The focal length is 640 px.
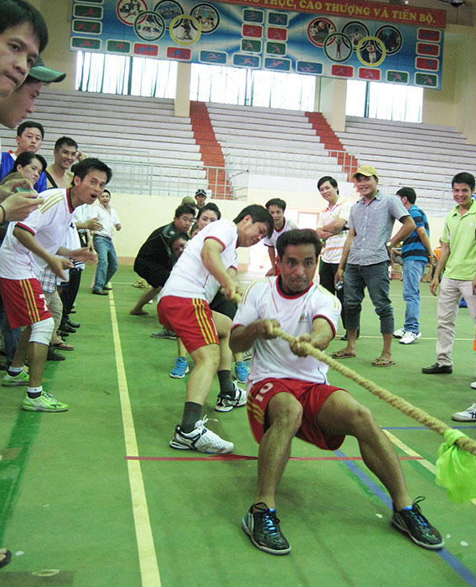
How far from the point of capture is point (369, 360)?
22.4ft

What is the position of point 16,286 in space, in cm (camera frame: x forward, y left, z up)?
(450, 157, 5)

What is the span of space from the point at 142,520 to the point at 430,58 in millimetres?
21327

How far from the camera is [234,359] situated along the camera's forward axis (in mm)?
6036

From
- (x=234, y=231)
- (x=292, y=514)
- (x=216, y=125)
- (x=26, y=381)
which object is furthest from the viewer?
(x=216, y=125)

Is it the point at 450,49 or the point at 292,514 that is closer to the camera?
the point at 292,514

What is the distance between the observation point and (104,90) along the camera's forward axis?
2553 cm

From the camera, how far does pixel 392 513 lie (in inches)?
127

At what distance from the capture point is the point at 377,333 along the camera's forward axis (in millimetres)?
8621

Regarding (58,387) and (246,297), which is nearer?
(246,297)

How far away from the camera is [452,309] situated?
6.26 m

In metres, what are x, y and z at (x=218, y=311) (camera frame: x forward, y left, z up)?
(5.95, 0.18, -0.16)

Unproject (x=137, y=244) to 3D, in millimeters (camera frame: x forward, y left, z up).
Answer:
(16392, 2607, 1255)

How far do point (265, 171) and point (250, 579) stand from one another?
58.1 ft

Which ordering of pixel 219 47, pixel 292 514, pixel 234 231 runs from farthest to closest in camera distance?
pixel 219 47
pixel 234 231
pixel 292 514

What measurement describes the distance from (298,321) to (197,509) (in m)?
1.09

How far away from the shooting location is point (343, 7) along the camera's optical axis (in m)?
20.2

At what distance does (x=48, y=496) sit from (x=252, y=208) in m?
2.26

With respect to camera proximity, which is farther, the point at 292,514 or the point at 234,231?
the point at 234,231

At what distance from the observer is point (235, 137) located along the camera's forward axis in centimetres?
2243

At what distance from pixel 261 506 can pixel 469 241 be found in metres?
4.02

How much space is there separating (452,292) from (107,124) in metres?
17.8

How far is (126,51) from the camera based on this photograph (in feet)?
63.1
